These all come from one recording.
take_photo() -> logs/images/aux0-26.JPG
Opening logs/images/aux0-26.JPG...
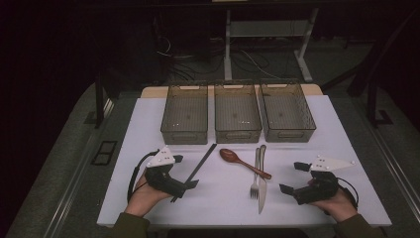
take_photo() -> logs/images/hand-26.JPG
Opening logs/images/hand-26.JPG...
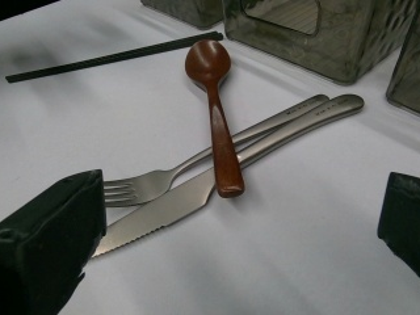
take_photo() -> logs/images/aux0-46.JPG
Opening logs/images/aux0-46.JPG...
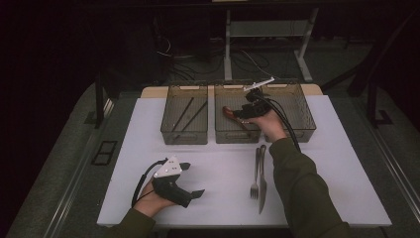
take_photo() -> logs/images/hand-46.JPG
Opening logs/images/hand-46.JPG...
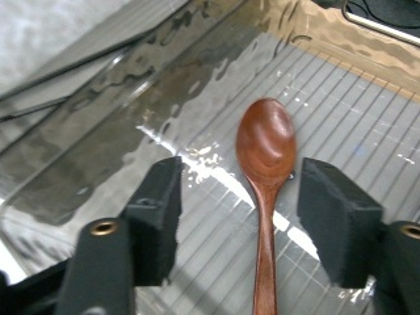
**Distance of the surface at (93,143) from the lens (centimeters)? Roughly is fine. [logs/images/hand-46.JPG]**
Roughly 18 cm.

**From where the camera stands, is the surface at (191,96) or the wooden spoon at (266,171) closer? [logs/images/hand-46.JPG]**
Going with the wooden spoon at (266,171).

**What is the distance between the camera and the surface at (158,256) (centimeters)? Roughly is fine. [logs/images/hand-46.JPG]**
It's about 7 cm away.

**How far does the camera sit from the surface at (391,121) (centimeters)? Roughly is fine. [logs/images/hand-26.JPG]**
It's about 19 cm away.

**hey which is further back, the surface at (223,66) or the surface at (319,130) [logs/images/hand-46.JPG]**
It would be the surface at (223,66).

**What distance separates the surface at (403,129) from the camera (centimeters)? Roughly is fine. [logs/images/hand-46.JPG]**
20 cm, roughly.

